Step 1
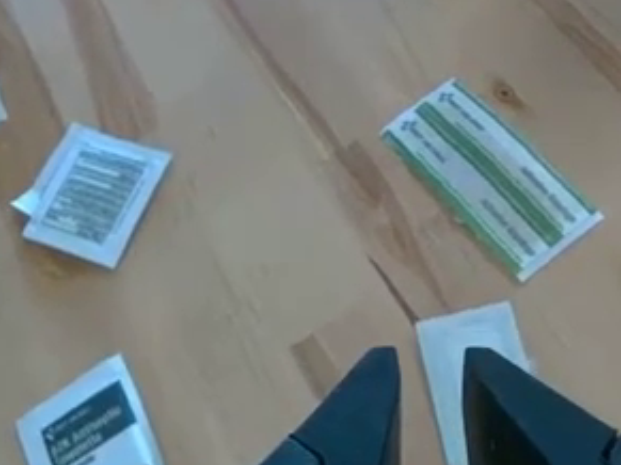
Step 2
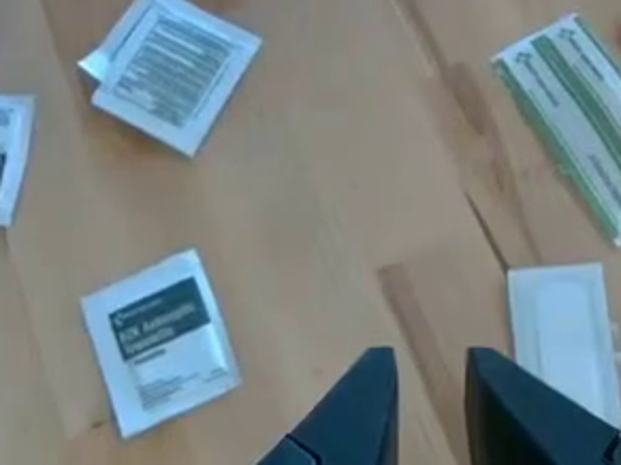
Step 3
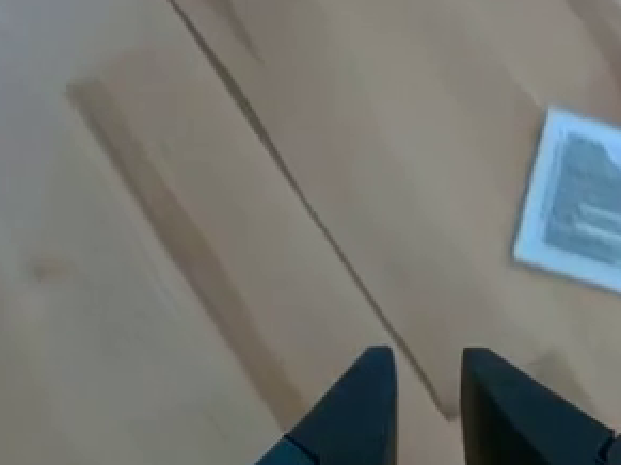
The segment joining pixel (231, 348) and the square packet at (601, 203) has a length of 13.0 centimetres.
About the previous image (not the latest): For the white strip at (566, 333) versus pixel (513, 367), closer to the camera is pixel (513, 367).
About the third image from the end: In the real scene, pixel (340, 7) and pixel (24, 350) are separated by 20.4 centimetres, point to point.
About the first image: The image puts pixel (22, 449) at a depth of 27.6 centimetres.
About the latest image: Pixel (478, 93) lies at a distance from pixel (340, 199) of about 6.2 centimetres.
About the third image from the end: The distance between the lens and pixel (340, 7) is 32.6 centimetres.
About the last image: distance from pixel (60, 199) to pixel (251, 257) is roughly 6.0 centimetres
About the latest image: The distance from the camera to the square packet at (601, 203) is 22.7 centimetres.
